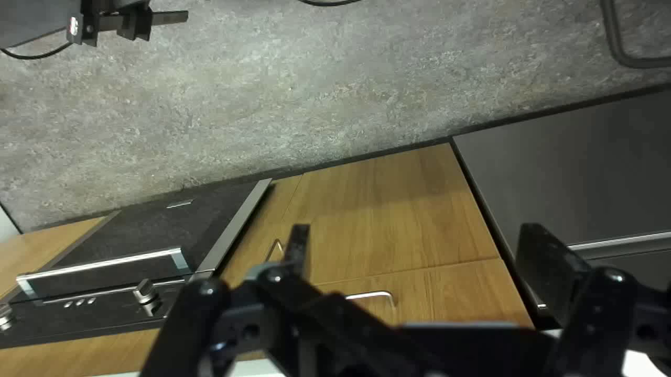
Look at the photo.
At what distance from the camera does the drawer at <461, 293> appear? Reply in plain English. I'd estimate 559 millimeters.
Distance of the spot at pixel <523, 92> from the lens? Reply in plain English. Around 1172 millimeters.
Between the drawer at <461, 293> and the spot at pixel <523, 92>, what's the distance? Reply in plain English. Close to 851 millimeters.
Which one is farther, camera-wise: the spot at pixel <418, 196> or the spot at pixel <194, 332>? Reply in plain English. The spot at pixel <418, 196> sits farther back.
What's the as-the-crow-flies distance from the spot at pixel <194, 332> to the spot at pixel <565, 77>? Reply in plain English. Approximately 1320 millimeters.
Pick the nearer of the spot at pixel <49, 176> and the spot at pixel <565, 77>. Reply in plain English. The spot at pixel <565, 77> is nearer.
